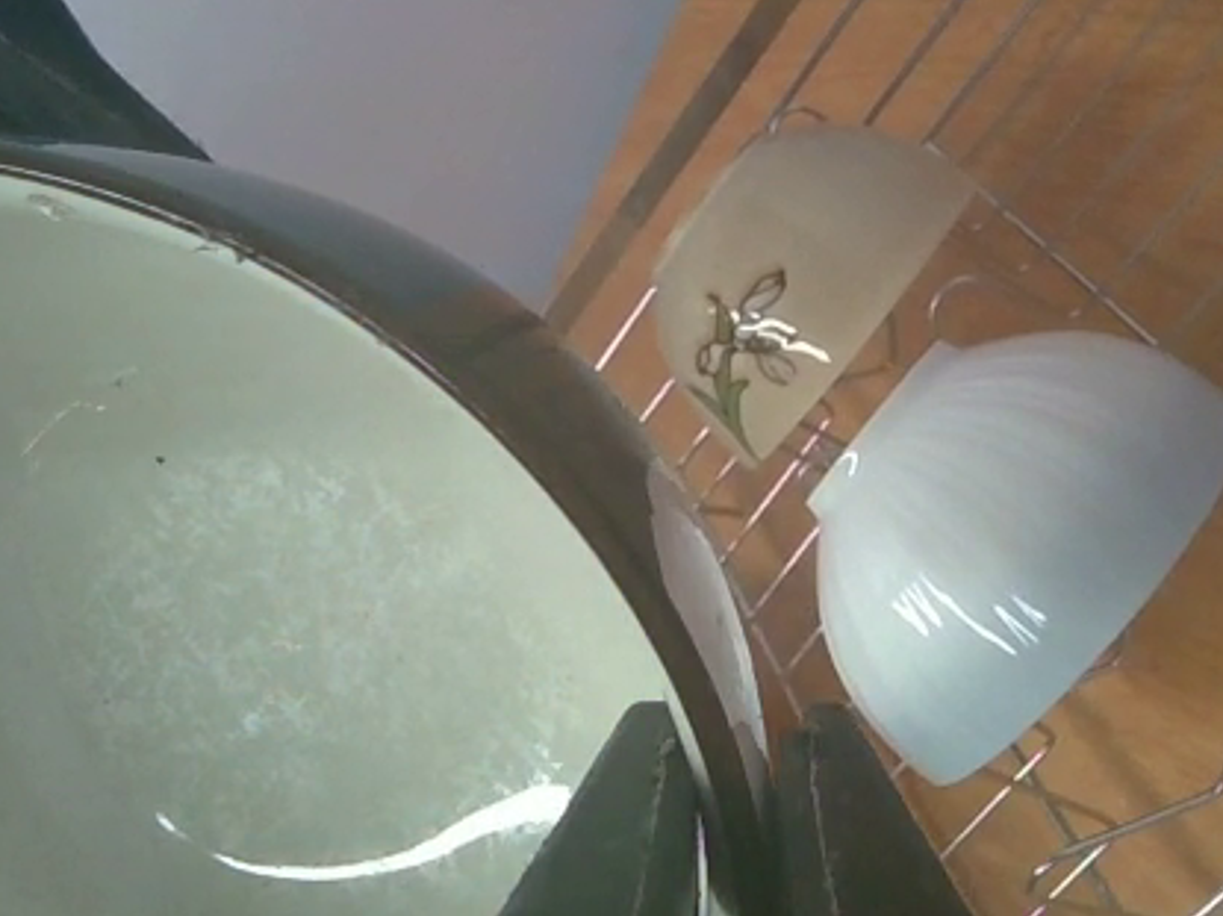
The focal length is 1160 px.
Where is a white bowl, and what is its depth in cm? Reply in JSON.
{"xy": [1029, 481], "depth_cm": 23.5}
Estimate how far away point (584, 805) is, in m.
0.071
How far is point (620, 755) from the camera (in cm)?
7.8
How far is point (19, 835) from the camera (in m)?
0.142
